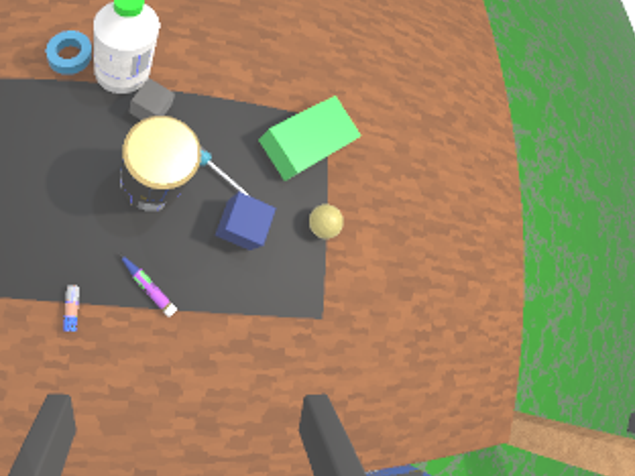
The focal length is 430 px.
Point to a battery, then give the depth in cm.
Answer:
(72,308), 39.5 cm

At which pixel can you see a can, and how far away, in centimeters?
[157, 161], 36.8 centimeters

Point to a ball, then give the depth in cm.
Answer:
(326, 222), 52.1 cm

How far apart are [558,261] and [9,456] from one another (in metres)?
2.168

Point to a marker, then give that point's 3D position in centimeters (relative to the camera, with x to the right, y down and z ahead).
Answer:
(149, 287), at (-18.2, 5.3, 43.8)

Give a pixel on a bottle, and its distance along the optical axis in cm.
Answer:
(125, 41), 37.0 cm

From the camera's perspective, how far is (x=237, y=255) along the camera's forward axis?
1.654ft

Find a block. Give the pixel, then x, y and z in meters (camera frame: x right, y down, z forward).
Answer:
(245, 220), at (-0.079, -0.019, 0.466)

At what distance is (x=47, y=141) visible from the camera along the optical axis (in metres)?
0.417

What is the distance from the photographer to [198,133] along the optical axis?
19.81 inches

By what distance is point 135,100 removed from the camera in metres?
0.436

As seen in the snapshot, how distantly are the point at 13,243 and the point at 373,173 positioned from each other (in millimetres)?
481

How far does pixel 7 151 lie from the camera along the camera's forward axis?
393mm

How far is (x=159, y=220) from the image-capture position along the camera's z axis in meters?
0.467

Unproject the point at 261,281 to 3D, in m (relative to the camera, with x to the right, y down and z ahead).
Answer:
(-0.067, 0.053, 0.514)

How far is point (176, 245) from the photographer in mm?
472

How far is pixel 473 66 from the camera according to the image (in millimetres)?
781

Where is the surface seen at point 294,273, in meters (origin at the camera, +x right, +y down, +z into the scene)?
(-0.029, 0.044, 0.536)
